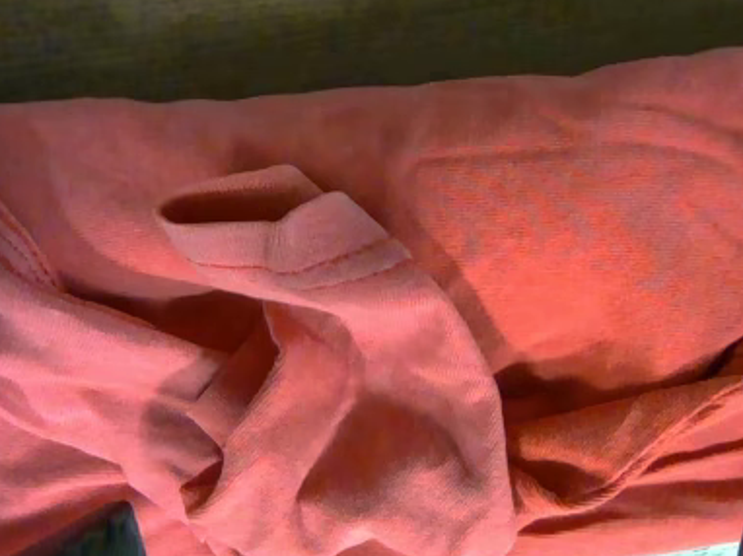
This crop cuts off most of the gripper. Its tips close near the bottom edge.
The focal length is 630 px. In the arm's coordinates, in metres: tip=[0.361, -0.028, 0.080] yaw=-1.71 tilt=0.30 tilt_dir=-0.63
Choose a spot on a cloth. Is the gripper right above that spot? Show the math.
Cloth: at (438, 329)
Where the gripper would land: (408, 404)
Offset right in the image: about 0.006 m
Offset up in the image: about 0.021 m
Image right, in the arm's axes = (cos(yaw), sin(yaw)) = (cos(-1.71), sin(-1.71)) = (-0.139, -0.990)
Image up, in the arm's axes = (-sin(yaw), cos(yaw)) = (0.990, -0.139)
Move = offset right * image right + offset up * image up = 0.006 * (-0.139, -0.990) + 0.021 * (0.990, -0.139) = (0.020, -0.009) m
Goal = tip + move = (0.361, -0.028) + (0.020, -0.009) = (0.381, -0.037) m
Distance to move = sqrt(0.020^2 + (-0.009)^2) = 0.022 m
Lined up (within 0.02 m)? 0.022 >= 0.02, so no
